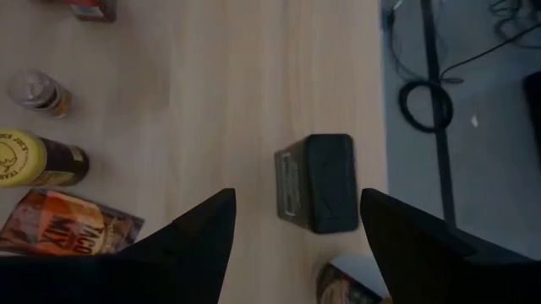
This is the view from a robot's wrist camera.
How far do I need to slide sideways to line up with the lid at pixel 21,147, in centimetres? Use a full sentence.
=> The lateral offset of the lid at pixel 21,147 from the gripper fingertips is 22 cm to the left.
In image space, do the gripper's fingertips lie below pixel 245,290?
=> No.
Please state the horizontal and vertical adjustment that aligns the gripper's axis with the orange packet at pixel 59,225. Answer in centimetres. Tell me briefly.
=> You'd move 25 cm to the left and 13 cm down.
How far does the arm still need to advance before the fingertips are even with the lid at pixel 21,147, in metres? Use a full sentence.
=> The axial distance from the jaws to the lid at pixel 21,147 is 0.12 m.
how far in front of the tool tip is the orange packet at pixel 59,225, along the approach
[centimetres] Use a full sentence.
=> For the fingertips to be even with the orange packet at pixel 59,225, the arm must advance 16 cm.
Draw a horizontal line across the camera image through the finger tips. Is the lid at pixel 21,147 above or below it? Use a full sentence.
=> The lid at pixel 21,147 appears above the finger tips in the camera image.
